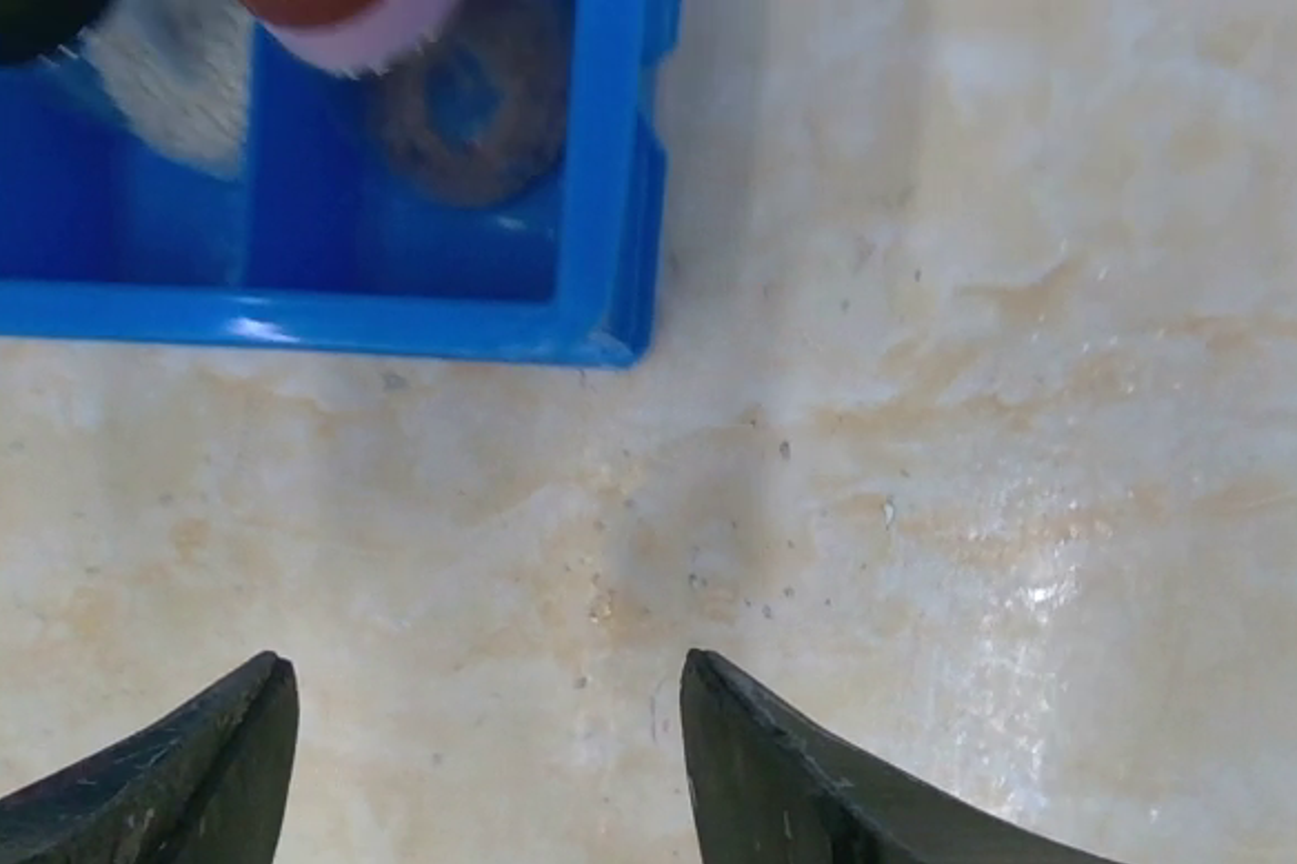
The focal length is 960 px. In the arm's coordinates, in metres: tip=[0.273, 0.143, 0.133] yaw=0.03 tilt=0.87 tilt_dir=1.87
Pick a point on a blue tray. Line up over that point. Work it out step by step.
Blue tray: pixel (98, 247)
Going straight down, the gripper lands at: (626, 596)
Offset right in the image: about -0.160 m
Offset up in the image: about 0.102 m
Image right, in the arm's axes = (cos(yaw), sin(yaw)) = (cos(0.03), sin(0.03)) = (1.000, 0.030)
Image up, in the arm's axes = (-sin(yaw), cos(yaw)) = (-0.030, 1.000)
Move = offset right * image right + offset up * image up = -0.160 * (1.000, 0.030) + 0.102 * (-0.030, 1.000) = (-0.163, 0.097) m
Goal = tip + move = (0.273, 0.143) + (-0.163, 0.097) = (0.110, 0.240) m
Length of the move = sqrt((-0.163)^2 + 0.097^2) = 0.190 m
Lined up to begin with (within 0.02 m)? 0.190 >= 0.02, so no
